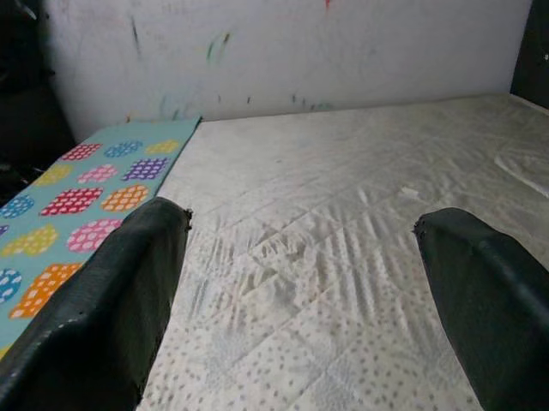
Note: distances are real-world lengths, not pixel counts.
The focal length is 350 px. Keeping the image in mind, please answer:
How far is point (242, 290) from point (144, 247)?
22.40 inches

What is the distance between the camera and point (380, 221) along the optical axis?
0.75m

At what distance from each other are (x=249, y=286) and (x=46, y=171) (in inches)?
35.86

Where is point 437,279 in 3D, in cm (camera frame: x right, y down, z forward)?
(4.4, 2.1, 9.5)

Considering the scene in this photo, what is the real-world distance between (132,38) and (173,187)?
0.70 metres

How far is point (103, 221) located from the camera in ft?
2.83

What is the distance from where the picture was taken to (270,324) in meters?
0.55

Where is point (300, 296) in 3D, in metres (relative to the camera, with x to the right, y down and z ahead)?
(0.043, 0.160, 0.597)

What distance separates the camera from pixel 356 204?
81.5 cm

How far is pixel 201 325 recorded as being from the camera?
1.857ft

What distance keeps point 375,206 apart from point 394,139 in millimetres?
391

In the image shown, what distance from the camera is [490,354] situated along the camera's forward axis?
7.3 centimetres

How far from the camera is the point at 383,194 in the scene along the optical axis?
84.0 cm

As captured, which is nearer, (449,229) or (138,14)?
(449,229)

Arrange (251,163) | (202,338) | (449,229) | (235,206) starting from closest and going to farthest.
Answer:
1. (449,229)
2. (202,338)
3. (235,206)
4. (251,163)

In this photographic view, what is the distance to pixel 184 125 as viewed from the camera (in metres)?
1.37

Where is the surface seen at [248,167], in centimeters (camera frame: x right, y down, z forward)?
(-8.0, -10.5, 102.9)

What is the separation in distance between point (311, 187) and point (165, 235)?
0.83m

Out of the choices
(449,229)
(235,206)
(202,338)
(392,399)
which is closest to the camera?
(449,229)

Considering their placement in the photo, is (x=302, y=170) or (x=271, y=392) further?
(x=302, y=170)

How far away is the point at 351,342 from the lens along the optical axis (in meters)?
0.51

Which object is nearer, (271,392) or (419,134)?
(271,392)

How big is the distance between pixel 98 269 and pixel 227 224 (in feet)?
2.41
